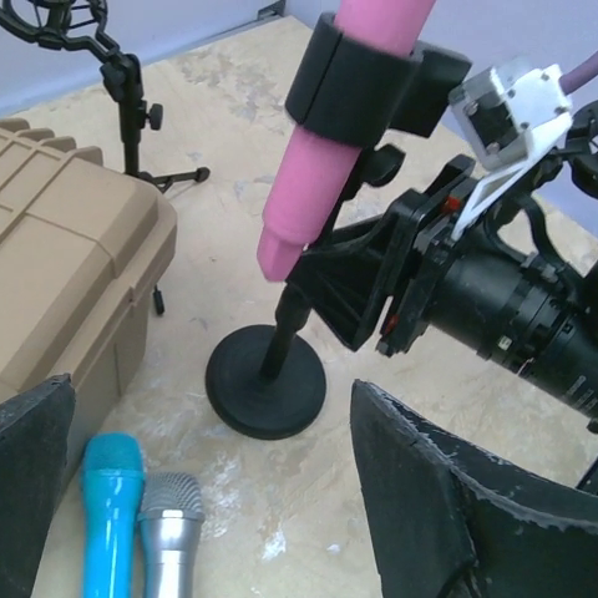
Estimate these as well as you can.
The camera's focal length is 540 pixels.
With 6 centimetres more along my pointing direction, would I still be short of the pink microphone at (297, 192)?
Yes

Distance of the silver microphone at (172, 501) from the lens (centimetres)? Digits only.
38.1

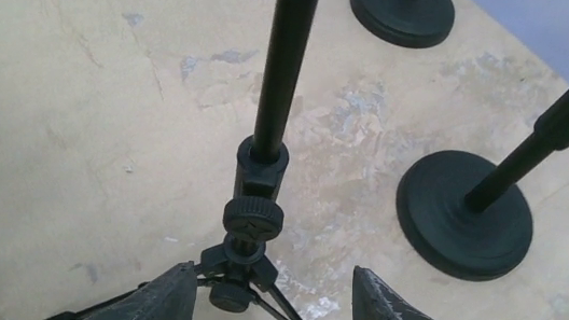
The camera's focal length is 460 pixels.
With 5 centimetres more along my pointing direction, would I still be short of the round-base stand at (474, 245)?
Yes

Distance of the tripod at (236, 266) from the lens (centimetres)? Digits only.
23.4

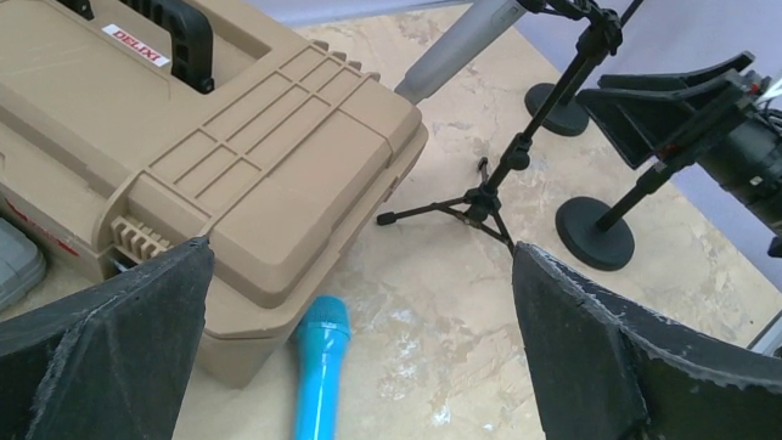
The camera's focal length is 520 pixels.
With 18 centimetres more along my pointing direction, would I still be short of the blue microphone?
No

